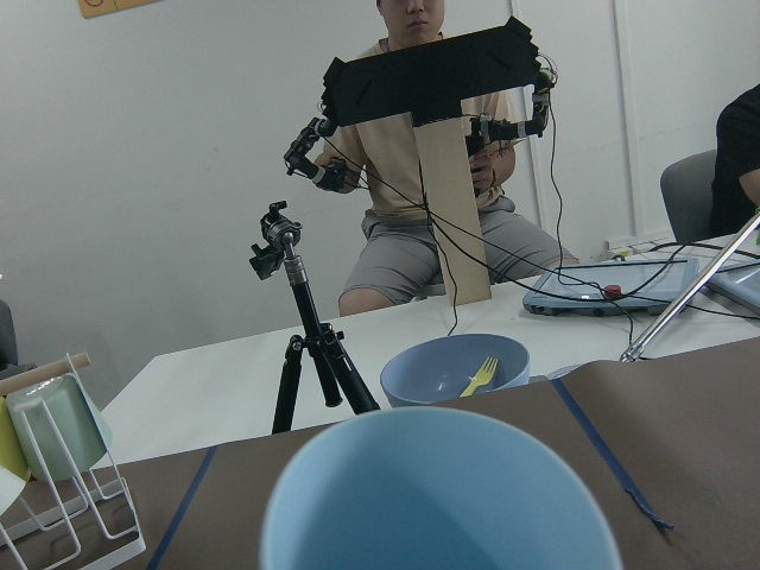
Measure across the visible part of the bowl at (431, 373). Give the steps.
True size ≈ 19.8 cm
Edge pixels: (380, 381), (528, 352)
Apparent size = √((528 - 380)² + (381 - 352)²) = 151 px
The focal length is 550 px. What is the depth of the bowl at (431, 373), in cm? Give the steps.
Depth = focal length · true size / apparent size = 550 · 19.8 / 151 = 72.1 cm
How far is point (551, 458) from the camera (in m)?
0.18
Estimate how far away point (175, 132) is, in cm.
232.8
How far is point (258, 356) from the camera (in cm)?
118.4
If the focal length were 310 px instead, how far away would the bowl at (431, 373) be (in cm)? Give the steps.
Depth = focal length · true size / apparent size = 310 · 19.8 / 151 = 40.6 cm
